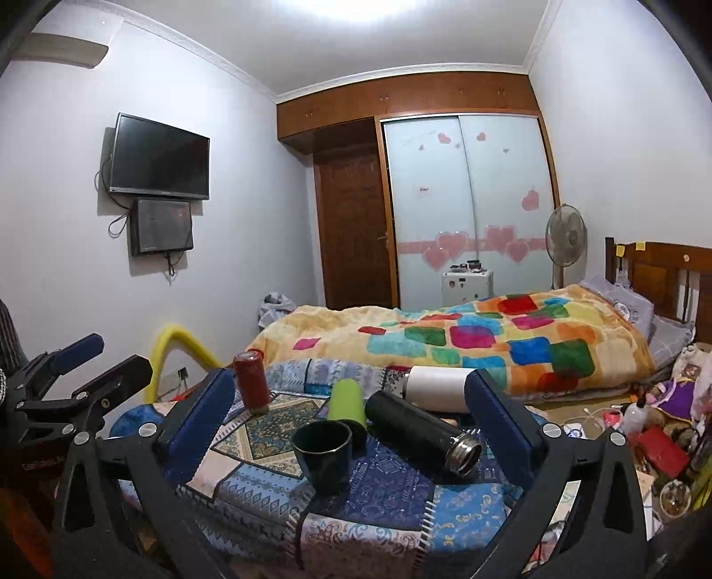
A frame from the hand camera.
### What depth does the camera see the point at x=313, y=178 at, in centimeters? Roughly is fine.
About 304 cm.

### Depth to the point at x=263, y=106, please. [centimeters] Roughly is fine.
It's 213 cm away.

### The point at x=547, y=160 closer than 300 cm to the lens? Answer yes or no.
Yes.

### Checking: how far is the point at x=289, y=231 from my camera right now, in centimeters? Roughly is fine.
269 cm from the camera.

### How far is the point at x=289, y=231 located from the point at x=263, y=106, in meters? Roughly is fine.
roughly 1.34 m

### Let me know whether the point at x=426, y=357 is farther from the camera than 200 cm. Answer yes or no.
No.

